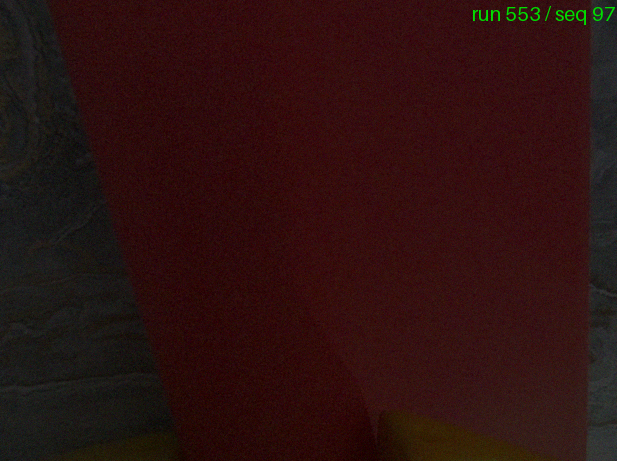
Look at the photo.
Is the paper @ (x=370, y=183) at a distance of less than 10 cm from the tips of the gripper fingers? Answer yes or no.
Yes.

